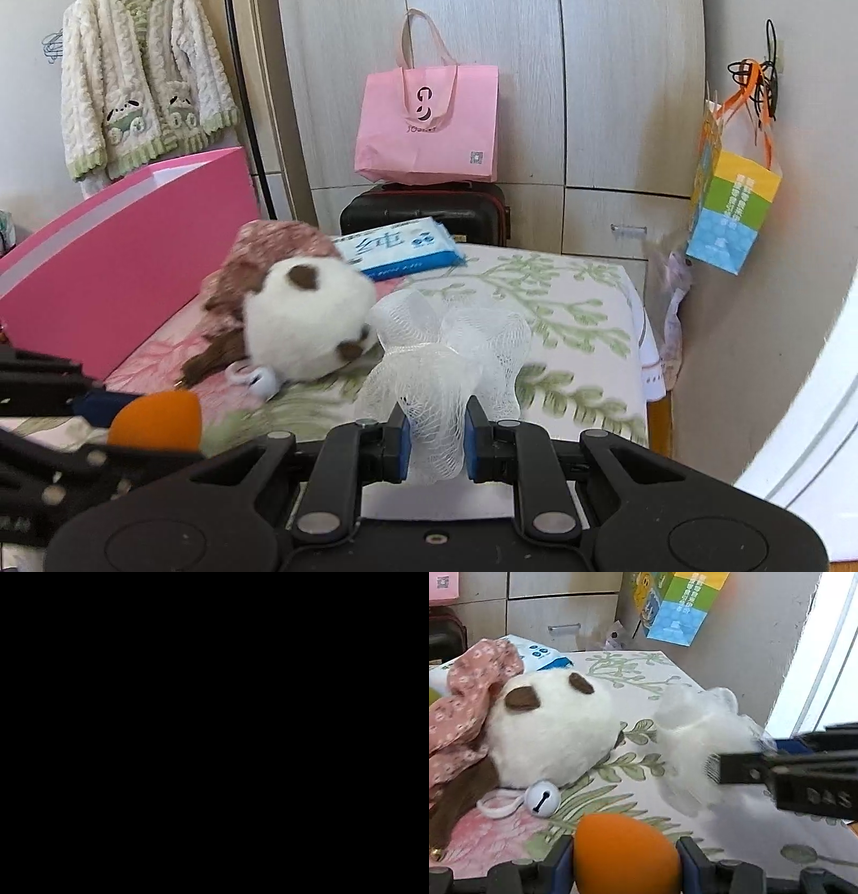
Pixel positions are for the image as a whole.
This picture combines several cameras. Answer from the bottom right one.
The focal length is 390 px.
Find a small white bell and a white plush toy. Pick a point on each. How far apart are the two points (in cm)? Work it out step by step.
Small white bell: at (543, 800), depth: about 21.7 cm
White plush toy: at (551, 730), depth: about 20.8 cm
Difference in the image plane: about 4.0 cm
Depth difference = 21.7 - 20.8 = 0.9 cm
Total distance = sqrt(difference in the image plane^2 + depth difference^2) = sqrt(4.0^2 + 0.9^2) = 4.1 cm
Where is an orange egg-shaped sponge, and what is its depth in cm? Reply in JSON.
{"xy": [625, 879], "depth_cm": 12.7}
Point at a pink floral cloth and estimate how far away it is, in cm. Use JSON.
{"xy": [457, 724], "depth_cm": 19.3}
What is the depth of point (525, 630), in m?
1.030
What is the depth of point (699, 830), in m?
0.234
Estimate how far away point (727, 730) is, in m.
0.226
